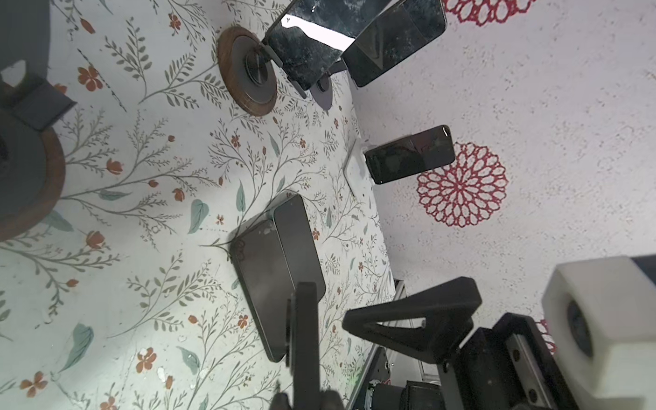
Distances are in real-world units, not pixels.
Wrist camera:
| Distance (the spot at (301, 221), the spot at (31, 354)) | 29.1 cm. |
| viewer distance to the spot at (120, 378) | 21.0 cm. |
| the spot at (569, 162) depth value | 58.9 cm. |
